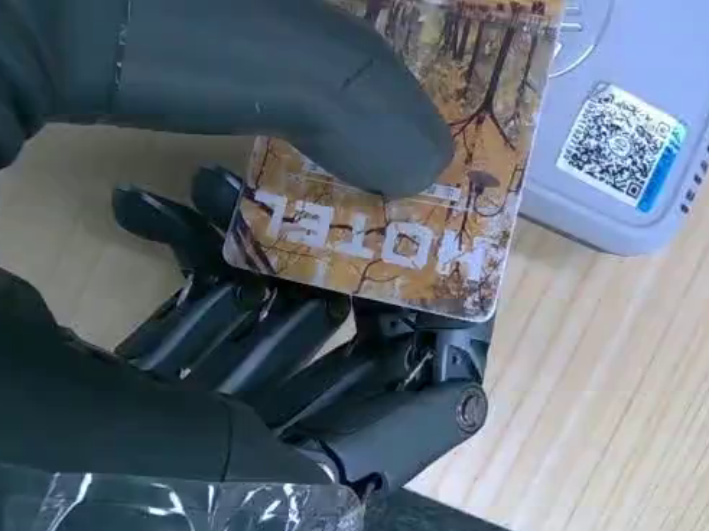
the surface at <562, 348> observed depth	17 cm.
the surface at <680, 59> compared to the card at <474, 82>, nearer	The card at <474, 82>.
